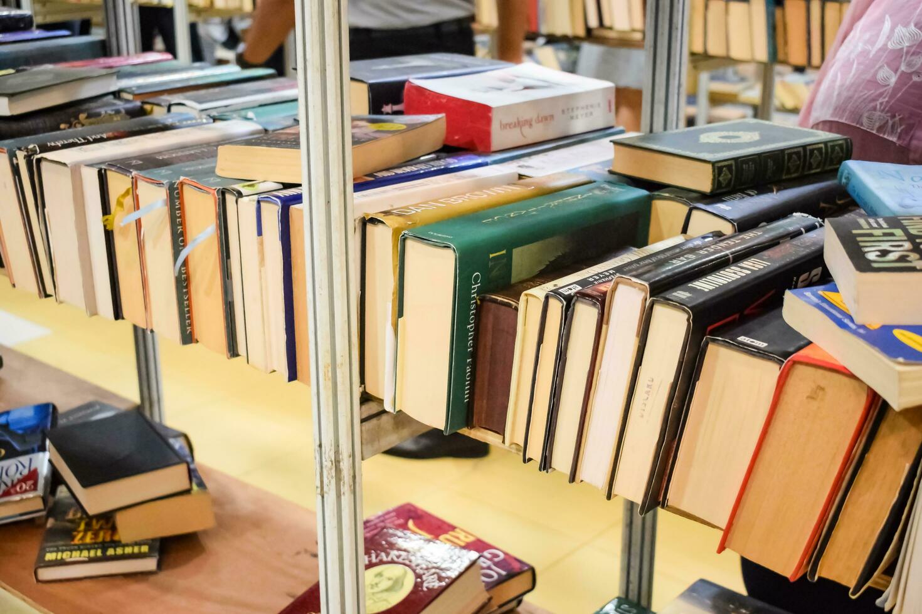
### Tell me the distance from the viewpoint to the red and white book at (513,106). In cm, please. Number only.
132.2

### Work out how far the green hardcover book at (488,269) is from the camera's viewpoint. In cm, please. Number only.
108.2

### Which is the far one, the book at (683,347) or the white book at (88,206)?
white book

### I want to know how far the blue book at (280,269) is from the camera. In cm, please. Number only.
115.6

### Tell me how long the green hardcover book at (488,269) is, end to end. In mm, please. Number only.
217

